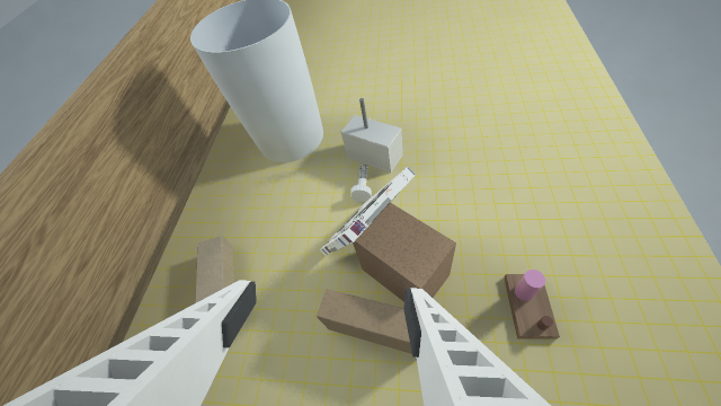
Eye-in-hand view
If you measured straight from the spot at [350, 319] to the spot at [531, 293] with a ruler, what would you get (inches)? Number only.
7.2

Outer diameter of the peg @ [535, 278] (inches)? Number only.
0.7

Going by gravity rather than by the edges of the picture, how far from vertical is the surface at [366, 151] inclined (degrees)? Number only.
0

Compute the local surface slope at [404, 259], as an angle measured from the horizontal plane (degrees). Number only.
0

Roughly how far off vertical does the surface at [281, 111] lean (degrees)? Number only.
2

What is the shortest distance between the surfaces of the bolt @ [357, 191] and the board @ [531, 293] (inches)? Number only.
7.5

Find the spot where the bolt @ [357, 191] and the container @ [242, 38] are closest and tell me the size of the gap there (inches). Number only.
3.8

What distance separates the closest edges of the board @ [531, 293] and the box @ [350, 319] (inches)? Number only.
3.6

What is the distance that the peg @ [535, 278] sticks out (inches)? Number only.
1.6

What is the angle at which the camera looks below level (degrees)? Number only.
55

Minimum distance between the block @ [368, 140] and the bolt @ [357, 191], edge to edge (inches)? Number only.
0.5

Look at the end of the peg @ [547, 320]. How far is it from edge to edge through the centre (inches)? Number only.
0.4

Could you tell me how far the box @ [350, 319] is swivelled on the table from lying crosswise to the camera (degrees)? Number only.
17

